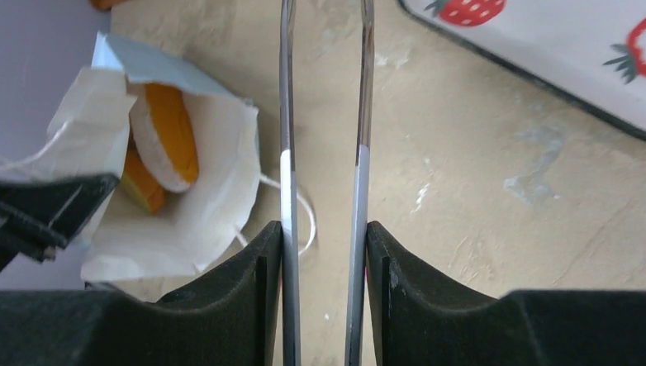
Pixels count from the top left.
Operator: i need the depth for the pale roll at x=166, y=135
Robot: It's 43.3 cm away.
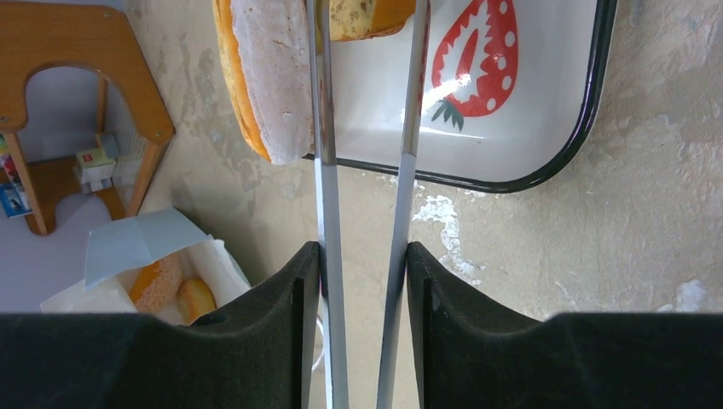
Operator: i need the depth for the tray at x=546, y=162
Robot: It's 15.8 cm away.
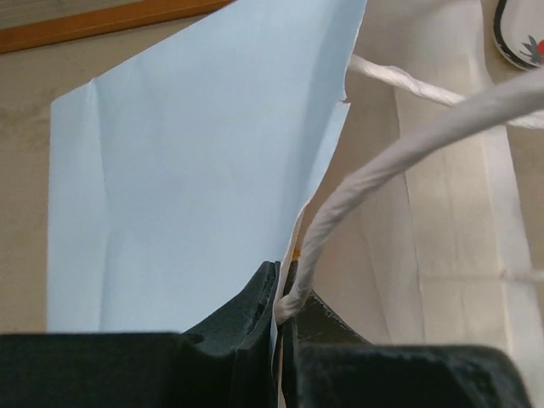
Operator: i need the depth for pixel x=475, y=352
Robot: It's 3.2 cm away.
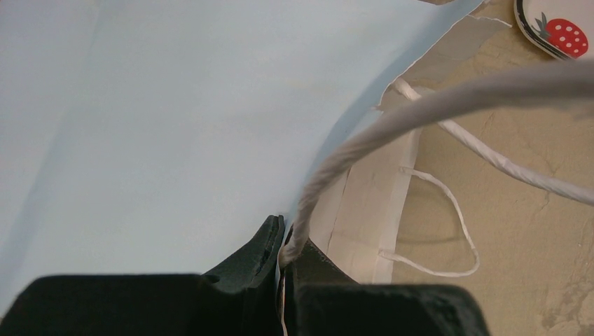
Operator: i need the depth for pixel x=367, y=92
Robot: It's 29.0 cm away.
